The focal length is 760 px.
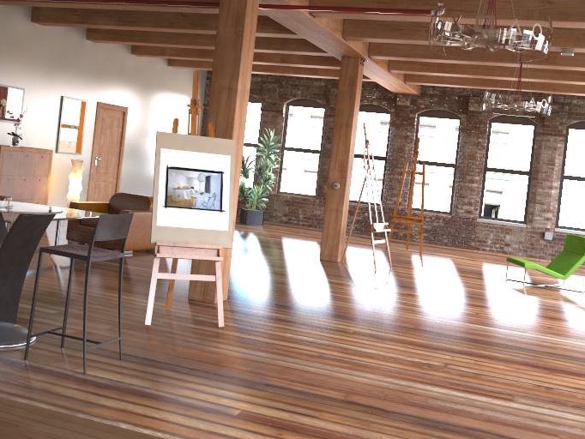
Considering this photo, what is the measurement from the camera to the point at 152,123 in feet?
50.1

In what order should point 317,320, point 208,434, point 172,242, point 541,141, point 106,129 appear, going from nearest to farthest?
point 208,434 < point 172,242 < point 317,320 < point 106,129 < point 541,141

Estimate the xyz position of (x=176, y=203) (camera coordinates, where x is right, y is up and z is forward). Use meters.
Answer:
(-0.97, 0.13, 6.35)

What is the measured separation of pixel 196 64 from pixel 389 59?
5.27 m

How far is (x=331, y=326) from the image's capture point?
691 cm

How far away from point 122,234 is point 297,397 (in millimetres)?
1522

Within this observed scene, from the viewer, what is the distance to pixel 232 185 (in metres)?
6.57

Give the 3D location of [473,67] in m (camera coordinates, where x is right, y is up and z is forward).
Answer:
(2.91, 2.45, 12.14)

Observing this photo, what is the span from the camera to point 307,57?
1302 centimetres

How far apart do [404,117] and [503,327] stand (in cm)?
869

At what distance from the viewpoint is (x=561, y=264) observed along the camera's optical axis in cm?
1135

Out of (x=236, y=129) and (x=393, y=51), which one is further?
(x=393, y=51)

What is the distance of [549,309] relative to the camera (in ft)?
30.2

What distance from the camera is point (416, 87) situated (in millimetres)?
15222

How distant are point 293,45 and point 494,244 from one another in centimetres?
644

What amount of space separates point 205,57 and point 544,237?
7474mm

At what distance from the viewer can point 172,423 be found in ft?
13.3

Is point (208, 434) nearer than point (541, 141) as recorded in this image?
Yes

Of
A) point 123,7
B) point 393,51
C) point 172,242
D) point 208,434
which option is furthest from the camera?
point 393,51

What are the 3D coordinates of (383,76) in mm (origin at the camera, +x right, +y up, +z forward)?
(1600, 2500, 13193)

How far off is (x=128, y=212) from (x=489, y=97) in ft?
15.6

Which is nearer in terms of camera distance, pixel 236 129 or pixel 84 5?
pixel 236 129

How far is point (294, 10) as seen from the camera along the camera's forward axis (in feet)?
26.9
